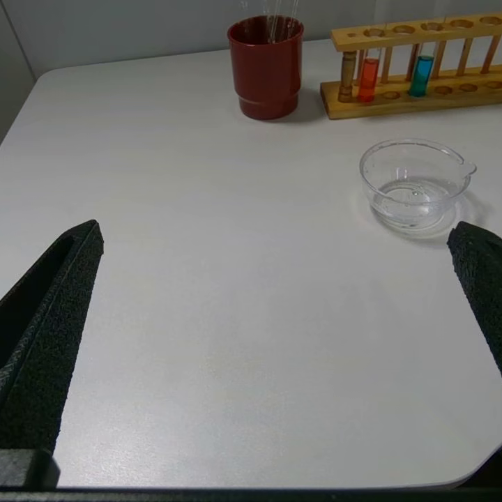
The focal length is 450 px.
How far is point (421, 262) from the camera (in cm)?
35.4
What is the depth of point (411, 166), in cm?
43.0
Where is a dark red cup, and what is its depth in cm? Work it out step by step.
Location: (267, 63)
Edges: (232, 67), (300, 67)
Size in pixels = 300 - 232 = 68 px
True size ≈ 7.3 cm
Depth = focal length × true size / size in pixels = 450 × 7.3 / 68 = 48.3 cm
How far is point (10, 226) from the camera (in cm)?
43.3
